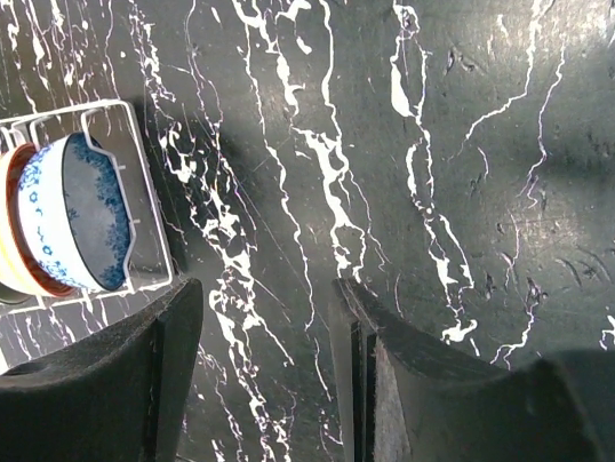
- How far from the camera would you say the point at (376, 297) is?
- 287 mm
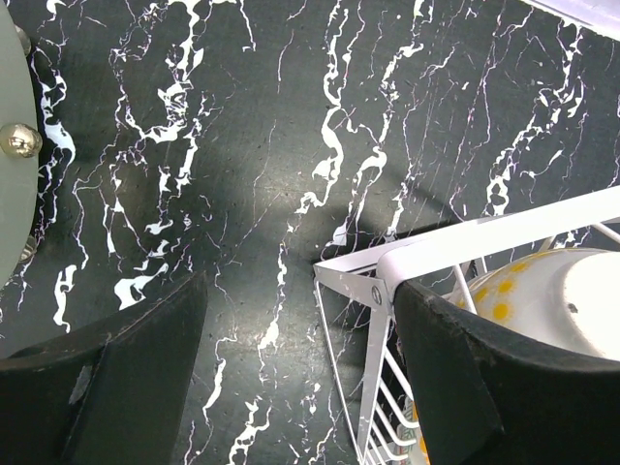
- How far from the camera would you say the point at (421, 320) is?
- 115 mm
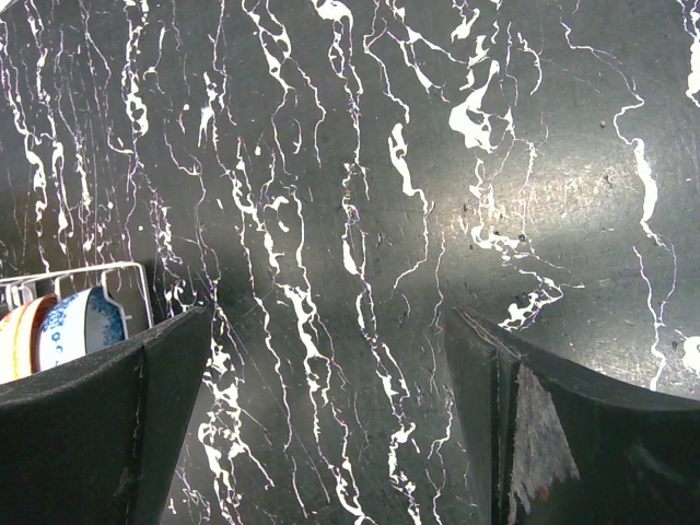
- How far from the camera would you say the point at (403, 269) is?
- 315 mm
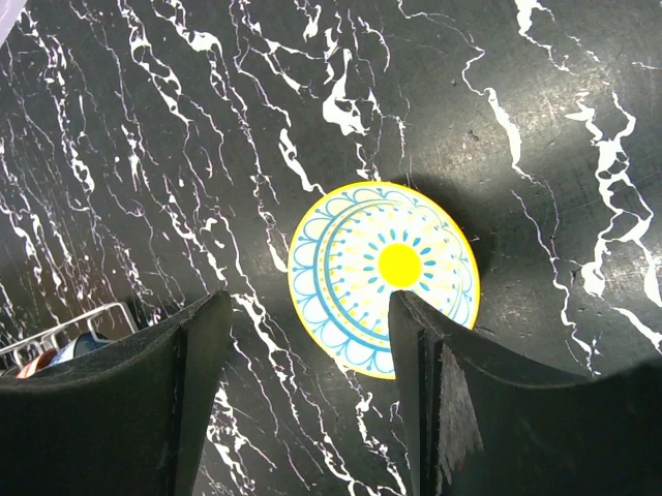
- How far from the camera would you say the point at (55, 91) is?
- 430 mm
